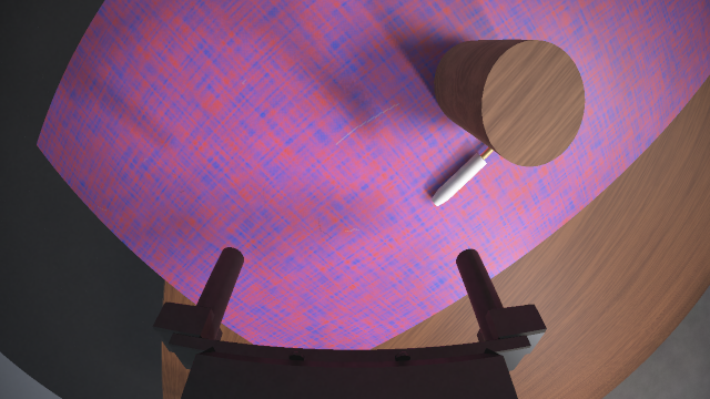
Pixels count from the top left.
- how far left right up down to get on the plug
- Right by 6.5 centimetres and up by 2.3 centimetres.
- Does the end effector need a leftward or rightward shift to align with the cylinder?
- Right.
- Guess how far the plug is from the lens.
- ~17.7 centimetres.
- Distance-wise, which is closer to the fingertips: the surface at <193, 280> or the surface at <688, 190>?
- The surface at <193, 280>.
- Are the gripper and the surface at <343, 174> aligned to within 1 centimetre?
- No.
